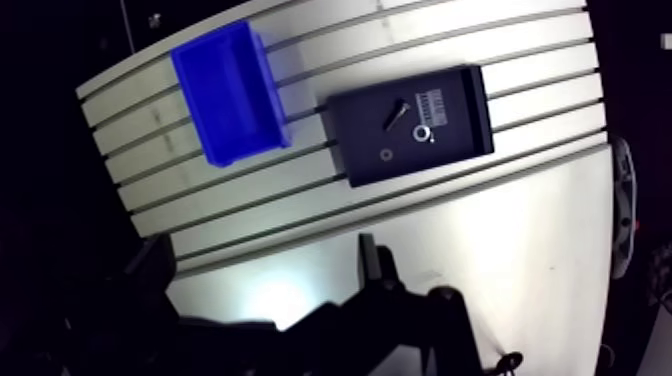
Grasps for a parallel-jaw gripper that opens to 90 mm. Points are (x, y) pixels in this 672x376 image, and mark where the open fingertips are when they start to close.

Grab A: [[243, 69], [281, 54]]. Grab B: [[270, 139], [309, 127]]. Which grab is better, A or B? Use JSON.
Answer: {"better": "A", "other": "off_balance"}

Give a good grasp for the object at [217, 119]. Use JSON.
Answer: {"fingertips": [[258, 93], [282, 82]]}

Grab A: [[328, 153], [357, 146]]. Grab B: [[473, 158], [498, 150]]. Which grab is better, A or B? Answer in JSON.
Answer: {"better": "A", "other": "finger_hits_object"}

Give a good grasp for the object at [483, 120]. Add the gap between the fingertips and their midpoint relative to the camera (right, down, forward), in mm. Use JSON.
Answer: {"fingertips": [[455, 121], [499, 118]], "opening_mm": 69, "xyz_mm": [204, -110, 501]}

